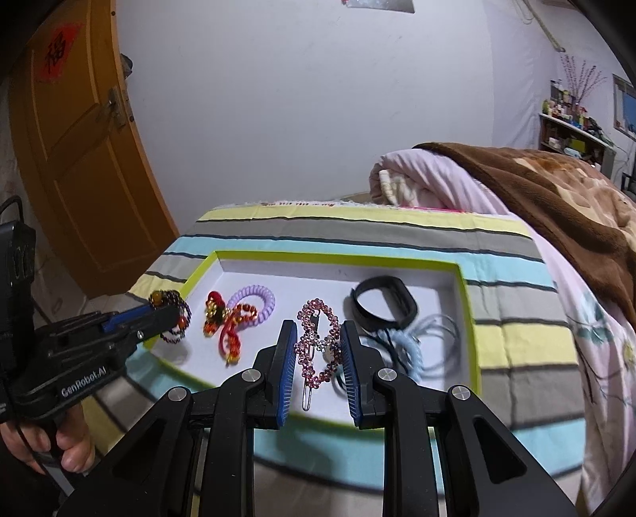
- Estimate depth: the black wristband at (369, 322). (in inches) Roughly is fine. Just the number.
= 8
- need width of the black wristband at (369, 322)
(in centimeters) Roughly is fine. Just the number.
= 6
